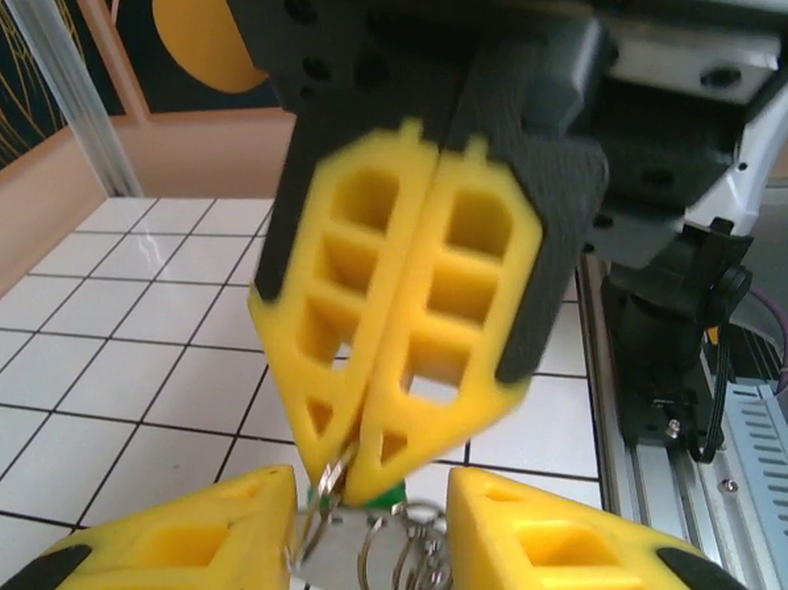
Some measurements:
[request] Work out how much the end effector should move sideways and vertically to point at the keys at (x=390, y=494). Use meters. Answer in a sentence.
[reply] Go 0.004 m right and 0.002 m down.
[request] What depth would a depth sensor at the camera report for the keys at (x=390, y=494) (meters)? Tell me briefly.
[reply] 0.096 m or so.
